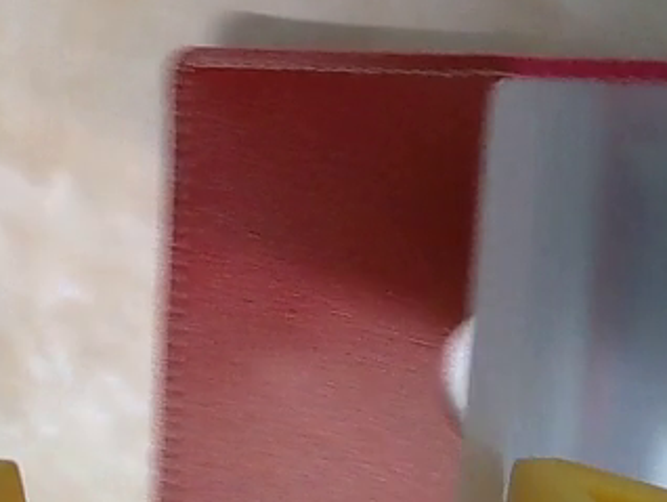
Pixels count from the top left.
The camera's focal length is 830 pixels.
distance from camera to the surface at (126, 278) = 0.170 m
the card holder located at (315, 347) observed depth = 0.146 m
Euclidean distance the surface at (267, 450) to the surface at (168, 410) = 0.020 m
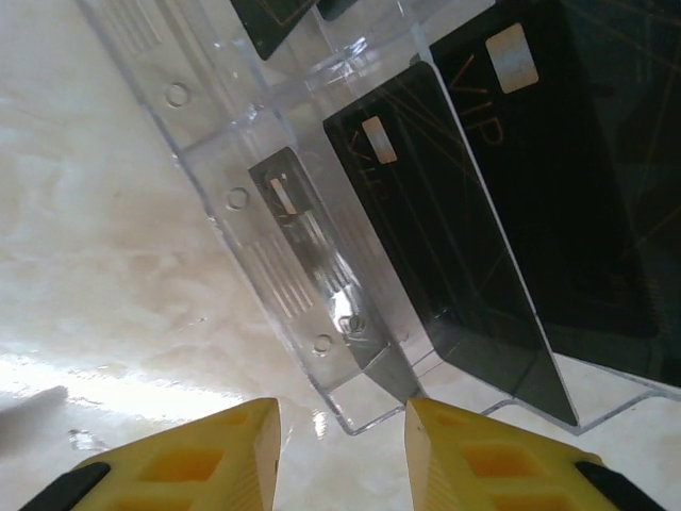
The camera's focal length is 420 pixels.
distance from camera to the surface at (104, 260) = 0.135 m
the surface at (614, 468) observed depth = 0.206 m
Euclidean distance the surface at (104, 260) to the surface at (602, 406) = 0.221 m
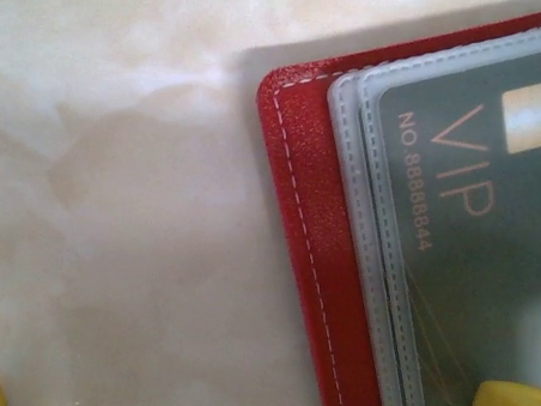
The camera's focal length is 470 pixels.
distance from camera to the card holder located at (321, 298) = 0.092 m
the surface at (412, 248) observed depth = 0.090 m
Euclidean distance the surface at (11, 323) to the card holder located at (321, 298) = 0.062 m
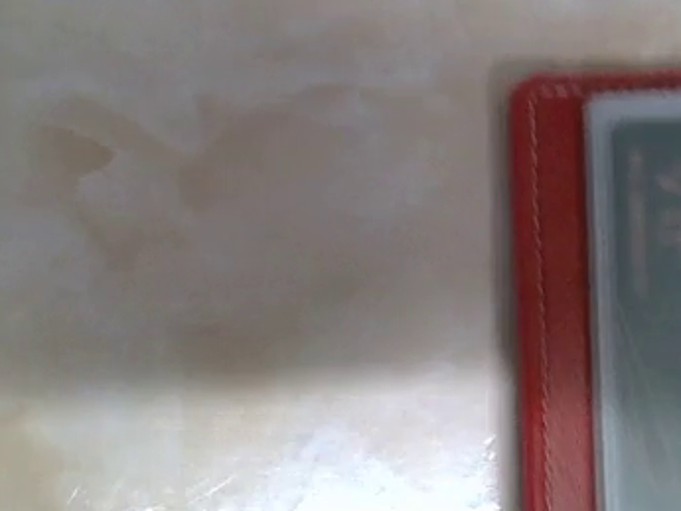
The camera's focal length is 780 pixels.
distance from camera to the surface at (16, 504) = 0.133 m
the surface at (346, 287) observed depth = 0.139 m
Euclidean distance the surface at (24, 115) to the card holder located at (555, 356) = 0.101 m
